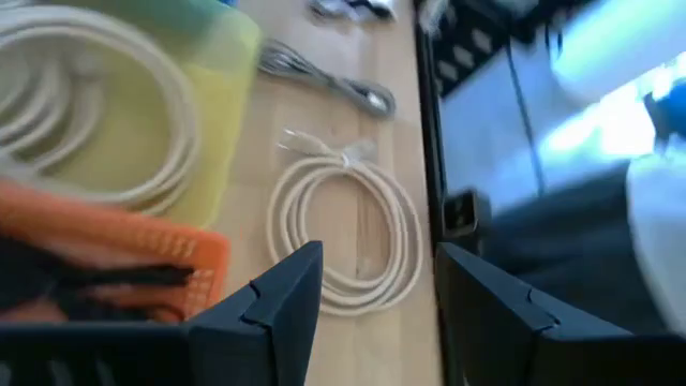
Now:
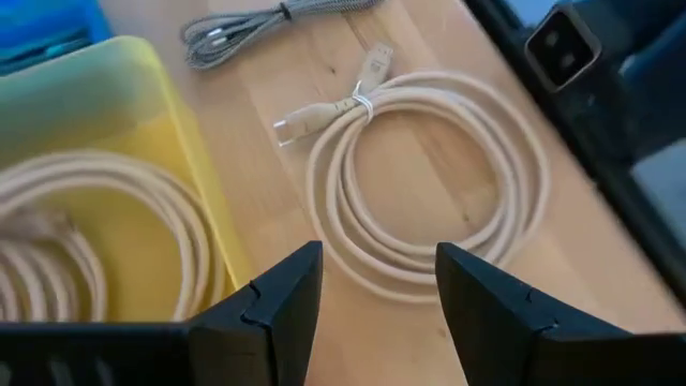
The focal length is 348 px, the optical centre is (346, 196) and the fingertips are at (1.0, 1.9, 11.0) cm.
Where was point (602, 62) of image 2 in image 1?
[476, 233]
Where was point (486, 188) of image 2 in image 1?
[379, 260]
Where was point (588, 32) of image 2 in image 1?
[477, 212]
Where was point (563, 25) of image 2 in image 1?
[467, 201]
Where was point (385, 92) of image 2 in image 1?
[358, 164]
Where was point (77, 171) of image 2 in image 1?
[138, 45]
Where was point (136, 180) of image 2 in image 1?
[177, 84]
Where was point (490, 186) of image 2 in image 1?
[383, 261]
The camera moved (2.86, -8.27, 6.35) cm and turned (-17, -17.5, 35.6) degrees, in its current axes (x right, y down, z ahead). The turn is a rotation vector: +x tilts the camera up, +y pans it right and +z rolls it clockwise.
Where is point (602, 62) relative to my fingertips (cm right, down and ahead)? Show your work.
Match in image 1: (476, 233)
Lens distortion: small
With the camera's turn undone = (476, 233) rotated by (17, 17.5, -35.6) degrees = (583, -10)
Shift in y = -10 - 62 = -72 px
Pixels from centre = -10 - 196 = -206 px
Depth = (focal length * move down - pixels from centre * move ahead) / shift = (348 * (-8.27) - (-206) * 6.35) / (-72) = (-2877.96 - (-1308.1)) / (-72) = -1569.86 / (-72) = 21.8 cm
Right of the camera: about 16.3 cm
Down from the camera: about -8.5 cm
Offset = (right, down, depth) - fingertips = (16.3, -8.5, 21.8) - (1.0, 1.9, 11.0) = (15.3, -10.4, 10.8) cm
Between the fingers? no
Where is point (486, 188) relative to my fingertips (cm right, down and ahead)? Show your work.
Match in image 1: (379, 260)
Lens distortion: small
With the camera's turn undone = (379, 260) rotated by (17, 17.5, -35.6) degrees = (489, 94)
Shift in y = 94 - 188 = -94 px
Pixels from centre = 94 - 196 = -102 px
Depth = (focal length * move down - pixels from centre * move ahead) / shift = (348 * (-8.27) - (-102) * 6.35) / (-94) = (-2877.96 - (-647.7)) / (-94) = -2230.26 / (-94) = 23.7 cm
Right of the camera = (x - centre x) * depth / focal length = (486 - 346) * 23.7 / 348 = 9.5 cm
Down from the camera = (y - centre y) * depth / focal length = (188 - 196) * 23.7 / 348 = -0.5 cm
Offset = (right, down, depth) - fingertips = (9.5, -0.5, 23.7) - (1.0, 1.9, 11.0) = (8.5, -2.4, 12.7) cm
Between the fingers? no
